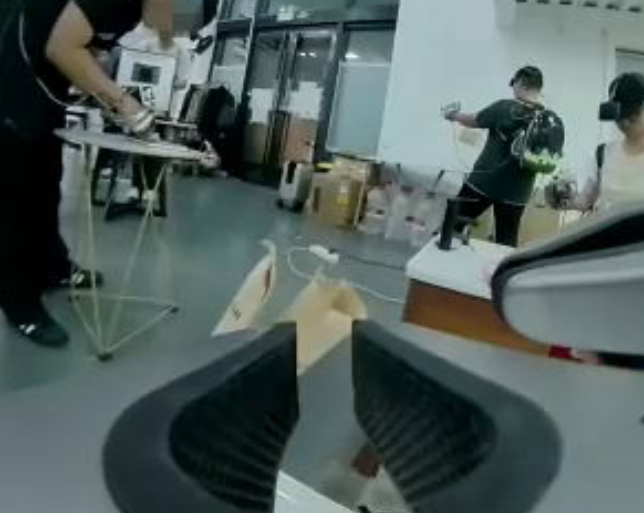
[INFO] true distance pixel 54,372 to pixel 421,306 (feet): 3
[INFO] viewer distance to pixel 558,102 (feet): 8
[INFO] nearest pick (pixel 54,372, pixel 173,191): pixel 54,372
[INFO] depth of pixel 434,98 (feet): 9
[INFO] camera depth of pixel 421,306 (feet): 3
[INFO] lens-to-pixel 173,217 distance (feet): 8
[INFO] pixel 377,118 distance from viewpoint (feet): 11
